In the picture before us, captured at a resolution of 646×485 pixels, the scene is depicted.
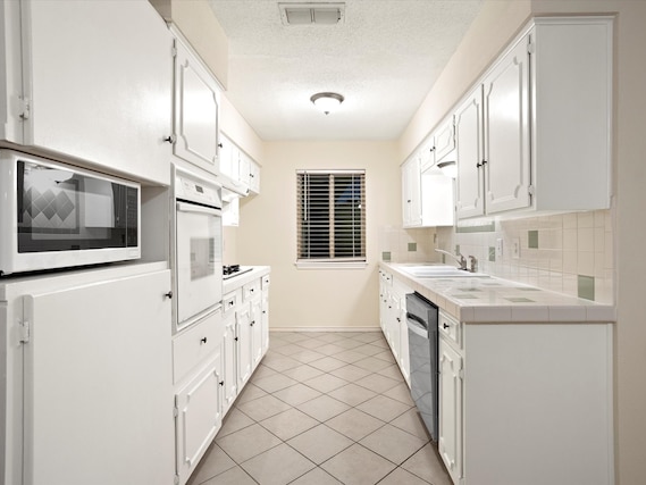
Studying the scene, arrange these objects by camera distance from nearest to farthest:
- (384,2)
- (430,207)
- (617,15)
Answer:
1. (617,15)
2. (384,2)
3. (430,207)

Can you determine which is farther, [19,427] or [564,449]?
[564,449]

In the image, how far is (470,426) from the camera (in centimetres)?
158

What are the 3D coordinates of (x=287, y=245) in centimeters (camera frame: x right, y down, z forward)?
(-46, 5, 487)

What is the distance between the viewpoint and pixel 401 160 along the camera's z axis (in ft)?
15.1

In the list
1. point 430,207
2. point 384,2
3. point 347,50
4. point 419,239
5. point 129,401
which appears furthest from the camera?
point 419,239

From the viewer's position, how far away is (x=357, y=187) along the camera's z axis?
16.0 feet

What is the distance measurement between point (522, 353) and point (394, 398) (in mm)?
1472

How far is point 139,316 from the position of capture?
133 centimetres

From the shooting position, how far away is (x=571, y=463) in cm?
153

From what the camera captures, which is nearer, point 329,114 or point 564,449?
point 564,449

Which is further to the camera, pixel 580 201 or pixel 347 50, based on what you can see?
pixel 347 50

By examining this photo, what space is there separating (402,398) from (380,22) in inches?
104

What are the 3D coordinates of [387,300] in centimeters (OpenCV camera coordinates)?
(72, 64, 399)

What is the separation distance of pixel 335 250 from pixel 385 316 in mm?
1199

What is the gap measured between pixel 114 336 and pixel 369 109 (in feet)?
10.6

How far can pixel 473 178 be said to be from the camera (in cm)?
224

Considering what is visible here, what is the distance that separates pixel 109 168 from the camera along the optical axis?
1196mm

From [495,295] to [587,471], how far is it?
82 centimetres

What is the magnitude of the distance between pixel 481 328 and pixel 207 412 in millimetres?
1495

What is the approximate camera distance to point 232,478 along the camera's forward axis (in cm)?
191

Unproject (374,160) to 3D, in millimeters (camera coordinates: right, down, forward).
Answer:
(690, -1095, 4835)

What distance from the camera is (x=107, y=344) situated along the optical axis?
44.7 inches
